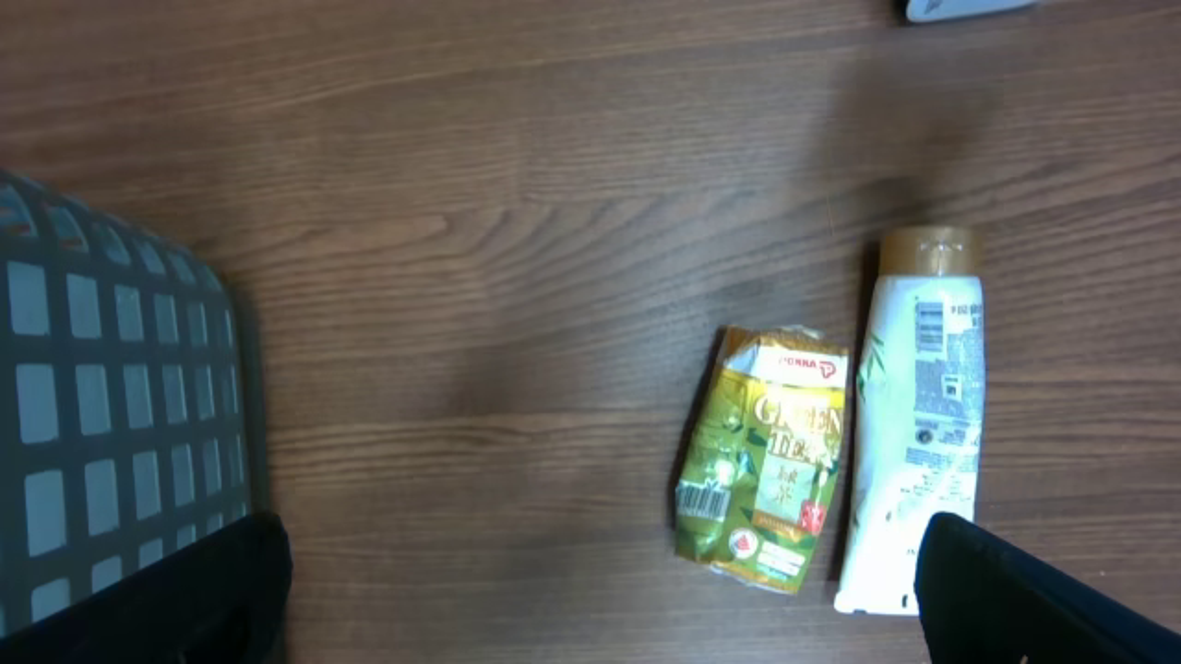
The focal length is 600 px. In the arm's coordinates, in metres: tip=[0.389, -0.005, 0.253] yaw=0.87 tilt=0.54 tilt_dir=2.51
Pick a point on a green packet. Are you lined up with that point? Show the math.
Green packet: pixel (757, 482)
Spot straight below the gripper: (610, 426)
Offset right in the image ≈ 0.077 m
Offset up in the image ≈ -0.026 m
Image right, in the arm's axes = (cos(yaw), sin(yaw)) = (cos(0.87), sin(0.87)) = (0.645, 0.764)
Image up, in the arm's axes = (-sin(yaw), cos(yaw)) = (-0.764, 0.645)
Move = offset right × image right + offset up × image up = 0.077 × (0.645, 0.764) + (-0.026) × (-0.764, 0.645) = (0.070, 0.042) m
New position = tip + move = (0.389, -0.005) + (0.070, 0.042) = (0.459, 0.037) m
Length of the move = √(0.070² + 0.042²) = 0.082 m
Lined up (within 0.02 m)? 0.082 ≥ 0.02, so no
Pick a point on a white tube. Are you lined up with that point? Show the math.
White tube: pixel (919, 375)
Spot straight below the gripper: (610, 426)
Offset right in the image ≈ 0.159 m
Offset up in the image ≈ 0.031 m
Image right, in the arm's axes = (cos(yaw), sin(yaw)) = (cos(0.87), sin(0.87)) = (0.645, 0.764)
Image up, in the arm's axes = (-sin(yaw), cos(yaw)) = (-0.764, 0.645)
Move = offset right × image right + offset up × image up = 0.159 × (0.645, 0.764) + 0.031 × (-0.764, 0.645) = (0.079, 0.141) m
New position = tip + move = (0.389, -0.005) + (0.079, 0.141) = (0.468, 0.136) m
Length of the move = √(0.079² + 0.141²) = 0.162 m
Lined up (within 0.02 m)? 0.162 ≥ 0.02, so no
